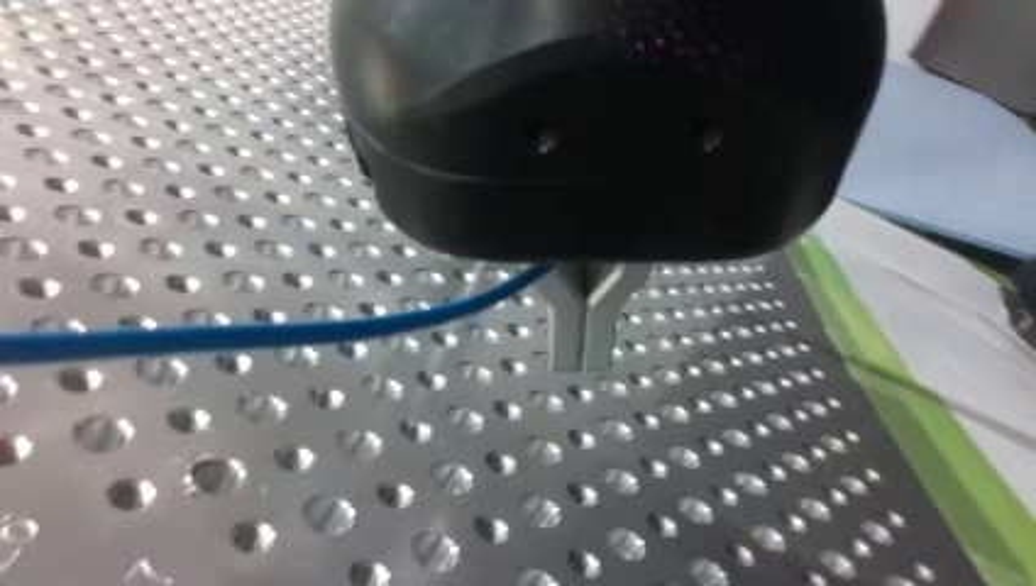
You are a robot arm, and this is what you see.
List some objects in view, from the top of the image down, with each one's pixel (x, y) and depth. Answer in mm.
- light blue sheet: [937, 155]; 910 mm
- green tape: [968, 491]; 253 mm

